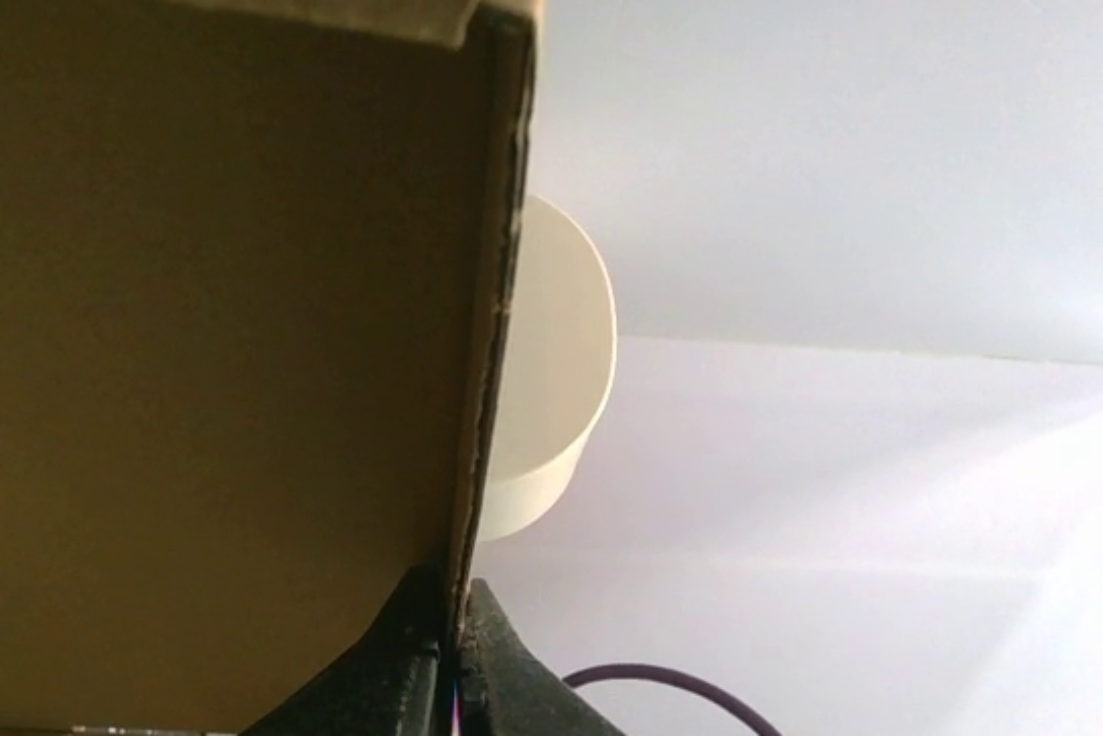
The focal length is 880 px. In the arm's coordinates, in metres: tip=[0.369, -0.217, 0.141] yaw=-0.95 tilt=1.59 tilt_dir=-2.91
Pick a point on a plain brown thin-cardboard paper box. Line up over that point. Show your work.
Plain brown thin-cardboard paper box: pixel (65, 246)
Spot straight below the gripper: (305, 580)
Error right in the image ≈ 0.053 m, ignoring height (the point only appears left of the landing spot because of the viewpoint)
Error up in the image ≈ -0.031 m, ignoring height (the point only appears above the landing spot because of the viewpoint)
Image right, in the arm's axes = (cos(yaw), sin(yaw)) = (cos(-0.95), sin(-0.95)) = (0.582, -0.813)
Image up, in the arm's axes = (-sin(yaw), cos(yaw)) = (0.813, 0.582)
Move = error right · image right + error up · image up = 0.053 · (0.582, -0.813) + (-0.031) · (0.813, 0.582) = (0.006, -0.061) m
New position = tip + move = (0.369, -0.217) + (0.006, -0.061) = (0.375, -0.278) m
Length of the move = √(0.006² + (-0.061)²) = 0.061 m
Lined up to begin with (within 0.02 m)? 0.061 ≥ 0.02, so no
